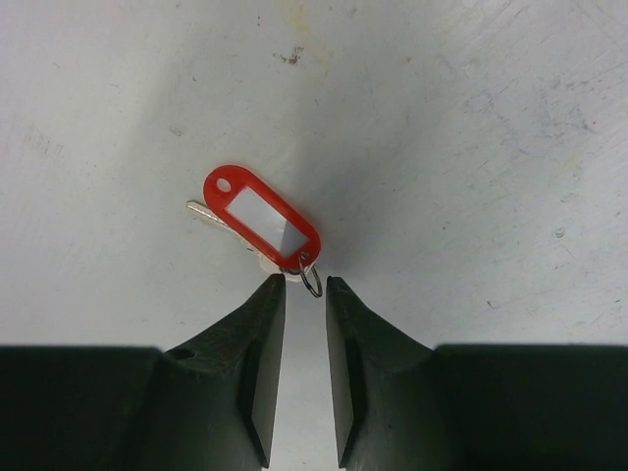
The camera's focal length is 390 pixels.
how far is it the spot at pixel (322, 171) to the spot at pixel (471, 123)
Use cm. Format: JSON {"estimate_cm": 4.7}
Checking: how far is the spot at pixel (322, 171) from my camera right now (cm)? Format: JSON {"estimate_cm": 12.6}
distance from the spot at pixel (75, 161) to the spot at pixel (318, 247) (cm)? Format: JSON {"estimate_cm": 9.5}
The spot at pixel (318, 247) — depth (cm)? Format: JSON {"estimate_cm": 14.4}
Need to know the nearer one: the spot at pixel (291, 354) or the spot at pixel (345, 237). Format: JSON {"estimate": "spot at pixel (345, 237)"}
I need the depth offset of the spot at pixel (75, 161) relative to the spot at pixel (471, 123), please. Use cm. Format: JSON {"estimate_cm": 3.2}
